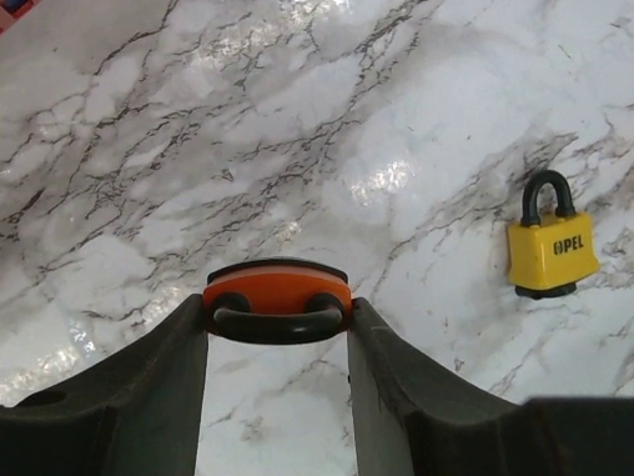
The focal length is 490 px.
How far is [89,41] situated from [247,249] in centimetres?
11.6

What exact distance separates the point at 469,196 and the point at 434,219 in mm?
24

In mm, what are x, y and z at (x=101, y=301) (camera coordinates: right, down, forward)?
(-102, 30, 227)

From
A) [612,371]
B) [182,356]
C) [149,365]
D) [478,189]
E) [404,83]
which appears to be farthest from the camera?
[612,371]

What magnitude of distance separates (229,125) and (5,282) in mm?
123

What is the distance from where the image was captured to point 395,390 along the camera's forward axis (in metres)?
0.076

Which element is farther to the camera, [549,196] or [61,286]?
[549,196]

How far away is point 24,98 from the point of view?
7.78 inches

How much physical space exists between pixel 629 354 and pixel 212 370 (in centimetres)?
29.2

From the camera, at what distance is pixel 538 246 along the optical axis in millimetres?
271

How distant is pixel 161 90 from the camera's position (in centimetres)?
21.4

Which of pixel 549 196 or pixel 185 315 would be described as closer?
pixel 185 315

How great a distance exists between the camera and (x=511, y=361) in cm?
31.8

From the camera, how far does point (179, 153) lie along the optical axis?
223 mm

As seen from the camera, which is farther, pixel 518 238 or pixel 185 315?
pixel 518 238

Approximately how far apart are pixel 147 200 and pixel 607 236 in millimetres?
282

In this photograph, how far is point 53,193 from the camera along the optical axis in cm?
21.0

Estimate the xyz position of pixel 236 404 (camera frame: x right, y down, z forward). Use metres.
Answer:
(-0.044, 0.090, 0.263)

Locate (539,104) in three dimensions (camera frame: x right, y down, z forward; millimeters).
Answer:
(126, -76, 279)

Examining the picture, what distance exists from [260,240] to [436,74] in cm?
12.5

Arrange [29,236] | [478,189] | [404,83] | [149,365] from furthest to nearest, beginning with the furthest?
[478,189] > [404,83] > [29,236] > [149,365]

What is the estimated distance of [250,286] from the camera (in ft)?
0.432

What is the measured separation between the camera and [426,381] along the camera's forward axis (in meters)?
0.079
